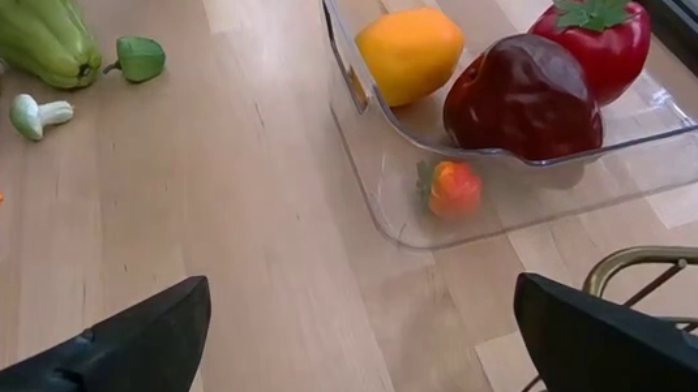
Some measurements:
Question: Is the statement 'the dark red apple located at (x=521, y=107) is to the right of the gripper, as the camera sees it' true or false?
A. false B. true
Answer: B

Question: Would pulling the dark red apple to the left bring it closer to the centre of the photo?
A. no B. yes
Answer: B

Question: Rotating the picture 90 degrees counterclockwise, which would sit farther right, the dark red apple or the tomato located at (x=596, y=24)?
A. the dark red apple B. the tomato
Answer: A

